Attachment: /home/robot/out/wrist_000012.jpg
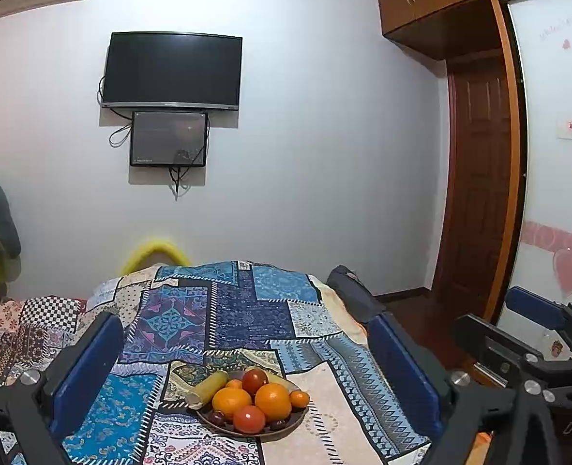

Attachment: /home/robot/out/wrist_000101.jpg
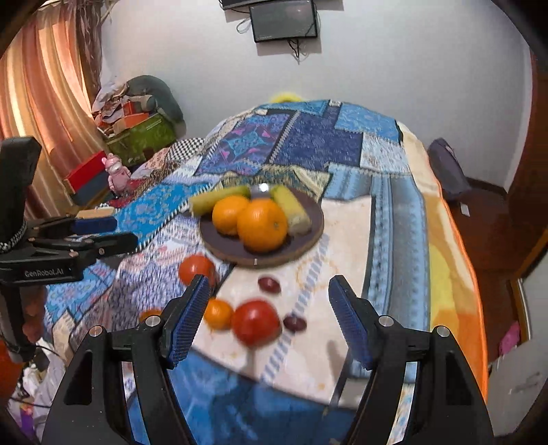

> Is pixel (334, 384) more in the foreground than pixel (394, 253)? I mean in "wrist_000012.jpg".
Yes.
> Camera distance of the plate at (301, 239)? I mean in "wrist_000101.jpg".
29.3 centimetres.
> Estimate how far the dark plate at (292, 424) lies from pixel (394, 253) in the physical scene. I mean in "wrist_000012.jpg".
200.9 centimetres.
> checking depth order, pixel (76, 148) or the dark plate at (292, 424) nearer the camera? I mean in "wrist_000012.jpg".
The dark plate at (292, 424).
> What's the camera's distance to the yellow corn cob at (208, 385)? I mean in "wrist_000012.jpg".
44.0 centimetres.
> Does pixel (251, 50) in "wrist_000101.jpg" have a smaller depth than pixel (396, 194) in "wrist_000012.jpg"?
Yes.
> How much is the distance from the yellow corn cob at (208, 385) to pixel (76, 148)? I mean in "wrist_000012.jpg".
144.5 centimetres.
